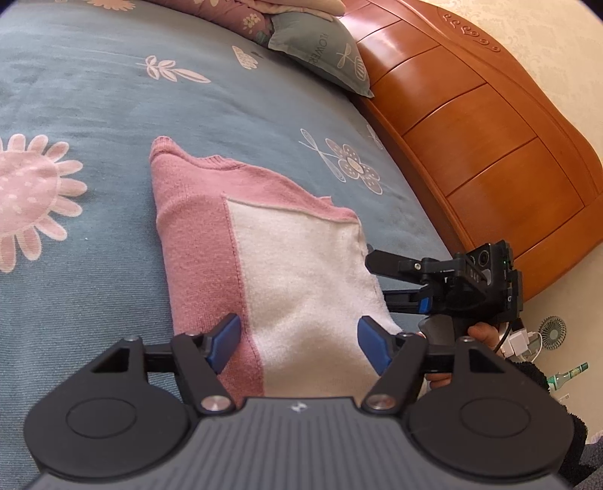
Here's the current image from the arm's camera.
**whats closer to the camera the wooden headboard at [471, 151] or the spot at pixel [399, 250]
1) the spot at pixel [399, 250] 2) the wooden headboard at [471, 151]**
1)

**Please determine whether the blue flowered bedspread at [113, 113] is closer to the camera than the grey pillow at [320, 49].
1) No 2) Yes**
2)

**camera to the spot at pixel [466, 158] distance pls
1) 23.0 centimetres 2) 47.8 centimetres 3) 69.0 centimetres 4) 33.1 centimetres**
3)

**The spot at pixel [398, 127] or the spot at pixel [337, 156]: which one is farther away from the camera?
1) the spot at pixel [337, 156] 2) the spot at pixel [398, 127]**
2)

**How far is the spot at pixel [102, 308] from where the picture was taken?
1) 14.2 centimetres 2) 27.8 centimetres 3) 54.4 centimetres**
1)

**Quick one: depth of the spot at pixel [420, 190]?
1) 118.2 centimetres 2) 182.2 centimetres 3) 76.6 centimetres**
3)

**I need the actual distance from the spot at pixel [398, 127] to the wooden headboard at [471, 151], not the on-screen one.
1) 12.1 centimetres 2) 25.9 centimetres 3) 119.5 centimetres 4) 55.7 centimetres**
2)

